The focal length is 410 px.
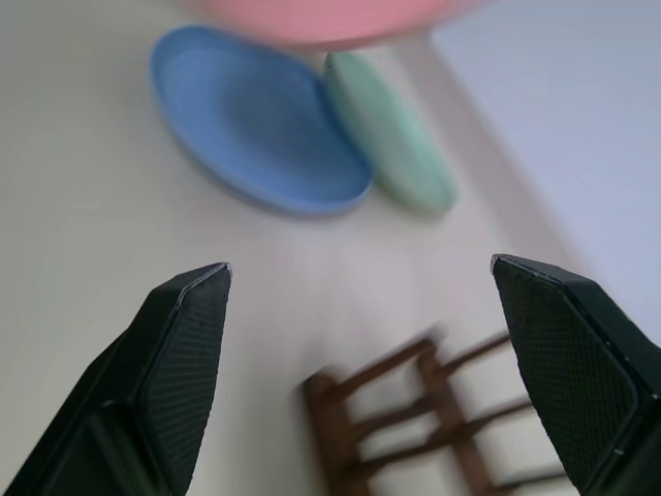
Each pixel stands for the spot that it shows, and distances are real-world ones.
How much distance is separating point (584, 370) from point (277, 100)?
0.34 metres

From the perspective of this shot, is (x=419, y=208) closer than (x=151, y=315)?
No

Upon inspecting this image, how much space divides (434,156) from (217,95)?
27.6cm

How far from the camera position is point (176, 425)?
6.7 cm

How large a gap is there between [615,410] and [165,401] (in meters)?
0.07

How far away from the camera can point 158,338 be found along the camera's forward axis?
2.52 inches

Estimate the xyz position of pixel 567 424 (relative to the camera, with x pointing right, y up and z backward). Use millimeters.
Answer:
(43, -31, -72)

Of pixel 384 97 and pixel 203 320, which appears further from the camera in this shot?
pixel 384 97

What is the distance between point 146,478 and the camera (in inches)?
2.44

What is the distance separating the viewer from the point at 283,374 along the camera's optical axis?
229 millimetres

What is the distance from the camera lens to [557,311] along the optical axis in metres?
0.07

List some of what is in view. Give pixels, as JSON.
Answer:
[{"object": "green plate", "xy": [394, 129]}, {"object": "blue plate", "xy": [254, 119]}]

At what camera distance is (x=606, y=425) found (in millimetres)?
62

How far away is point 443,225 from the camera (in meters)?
0.43

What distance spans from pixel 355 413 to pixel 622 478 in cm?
19.2

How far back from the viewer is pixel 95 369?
6.0 cm

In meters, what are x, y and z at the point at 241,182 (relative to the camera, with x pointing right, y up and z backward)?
(-0.056, 0.043, -0.272)

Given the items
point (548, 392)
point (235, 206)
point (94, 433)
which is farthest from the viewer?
point (235, 206)
